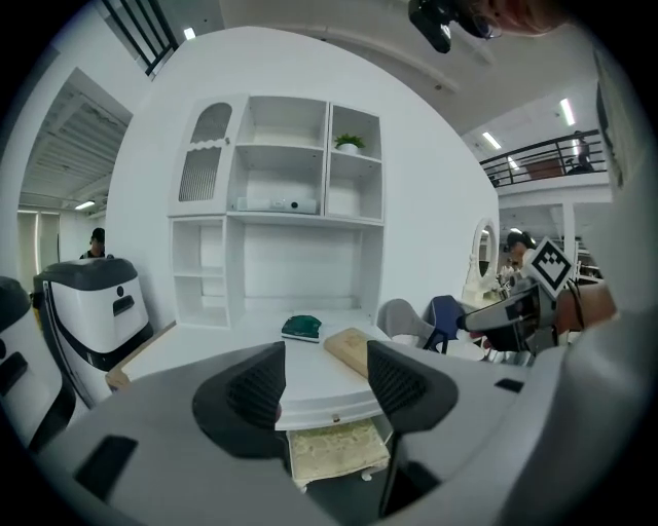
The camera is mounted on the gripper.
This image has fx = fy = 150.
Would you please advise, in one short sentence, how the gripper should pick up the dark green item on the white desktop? Close the jaws gently around its sides and lift it slowly straight up.
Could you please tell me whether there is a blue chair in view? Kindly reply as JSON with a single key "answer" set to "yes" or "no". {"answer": "yes"}
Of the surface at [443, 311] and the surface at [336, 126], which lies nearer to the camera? the surface at [336, 126]
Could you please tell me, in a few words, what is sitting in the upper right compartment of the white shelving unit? A small potted green plant
